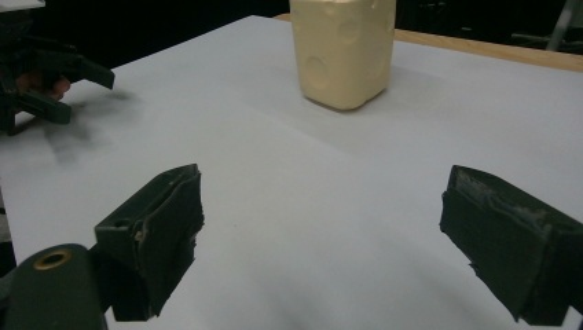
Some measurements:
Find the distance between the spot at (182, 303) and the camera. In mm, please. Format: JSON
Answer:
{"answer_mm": 183}
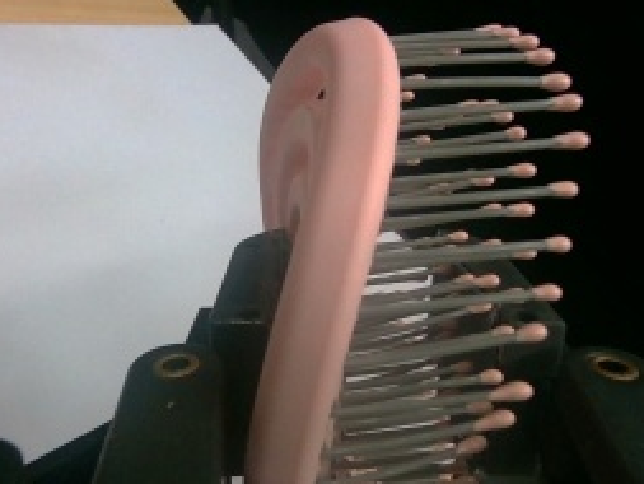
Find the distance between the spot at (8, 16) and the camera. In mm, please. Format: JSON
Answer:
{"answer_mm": 397}
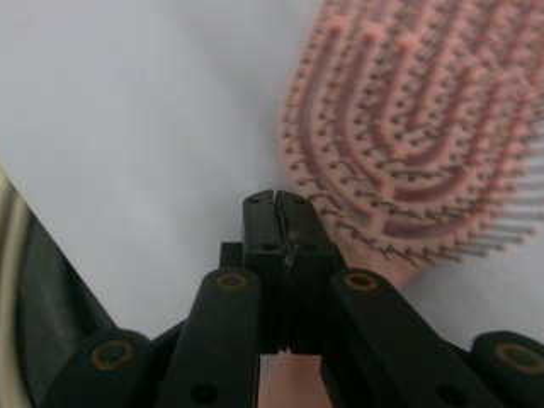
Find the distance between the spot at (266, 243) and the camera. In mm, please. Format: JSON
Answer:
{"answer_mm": 80}
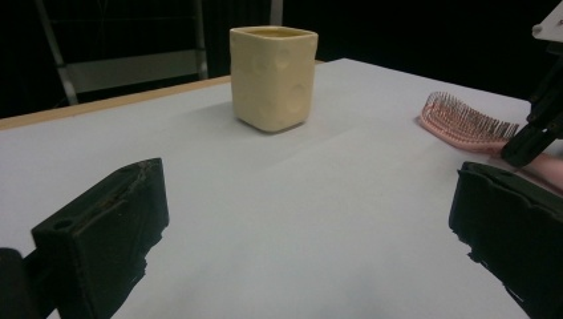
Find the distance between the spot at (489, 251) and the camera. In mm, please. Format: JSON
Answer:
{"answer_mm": 77}
